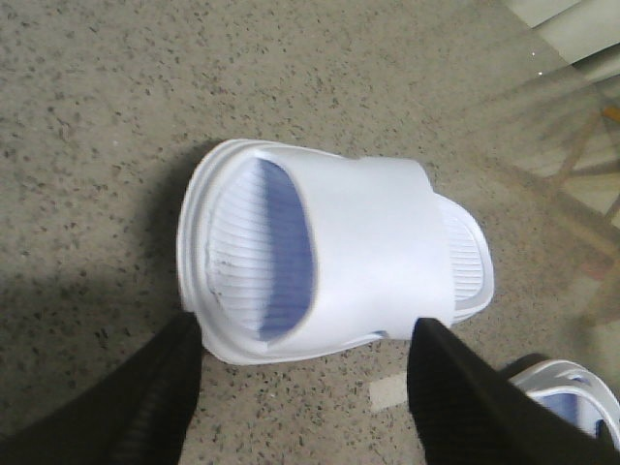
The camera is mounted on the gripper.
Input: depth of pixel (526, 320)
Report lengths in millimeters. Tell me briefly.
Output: The camera sees pixel (526, 320) at a depth of 422mm.
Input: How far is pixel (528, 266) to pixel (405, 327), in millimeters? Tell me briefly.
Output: The vector from pixel (528, 266) to pixel (405, 327) has a length of 298mm.
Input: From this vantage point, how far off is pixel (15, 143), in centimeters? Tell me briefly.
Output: From where the picture was taken, pixel (15, 143) is about 15.9cm away.
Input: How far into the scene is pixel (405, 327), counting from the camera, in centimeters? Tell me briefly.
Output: From the viewpoint of this photo, pixel (405, 327) is 20.5cm away.
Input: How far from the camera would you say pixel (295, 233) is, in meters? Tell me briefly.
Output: In camera coordinates, pixel (295, 233) has a depth of 0.196m.
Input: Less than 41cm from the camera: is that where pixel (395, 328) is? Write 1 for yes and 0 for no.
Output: 1
